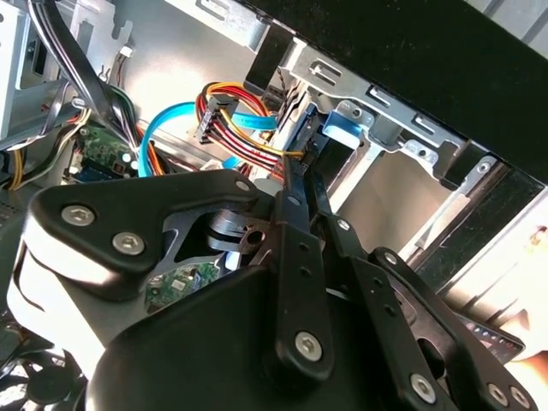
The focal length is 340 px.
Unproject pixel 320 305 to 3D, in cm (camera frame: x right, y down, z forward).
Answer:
(1.1, 2.3, 7.7)

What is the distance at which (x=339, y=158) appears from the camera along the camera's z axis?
161 millimetres

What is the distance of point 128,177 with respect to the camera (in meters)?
0.313

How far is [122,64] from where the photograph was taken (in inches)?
11.44

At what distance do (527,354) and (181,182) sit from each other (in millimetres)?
525

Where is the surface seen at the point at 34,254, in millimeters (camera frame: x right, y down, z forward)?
(-50, 11, 70)

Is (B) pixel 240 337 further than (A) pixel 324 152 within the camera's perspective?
No

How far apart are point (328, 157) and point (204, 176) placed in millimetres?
74

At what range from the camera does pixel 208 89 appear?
0.162 metres

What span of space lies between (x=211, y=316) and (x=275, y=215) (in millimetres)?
47

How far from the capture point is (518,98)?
4.86 inches

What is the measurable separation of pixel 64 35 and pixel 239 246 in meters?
0.143

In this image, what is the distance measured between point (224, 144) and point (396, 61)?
3.05 inches

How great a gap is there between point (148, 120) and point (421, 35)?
0.259 meters

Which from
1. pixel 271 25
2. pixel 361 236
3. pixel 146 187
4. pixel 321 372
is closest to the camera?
pixel 321 372

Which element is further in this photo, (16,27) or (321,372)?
(16,27)

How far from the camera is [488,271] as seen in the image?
1.216 feet

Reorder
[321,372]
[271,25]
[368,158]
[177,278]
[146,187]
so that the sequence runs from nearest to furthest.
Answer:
[321,372] < [146,187] < [271,25] < [368,158] < [177,278]

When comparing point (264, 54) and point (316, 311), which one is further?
point (264, 54)

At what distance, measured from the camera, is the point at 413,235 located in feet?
0.566

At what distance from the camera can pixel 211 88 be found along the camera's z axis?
161mm

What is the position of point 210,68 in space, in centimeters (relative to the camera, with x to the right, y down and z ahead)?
(-5.4, -11.6, 29.0)

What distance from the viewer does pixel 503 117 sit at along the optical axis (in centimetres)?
12.7
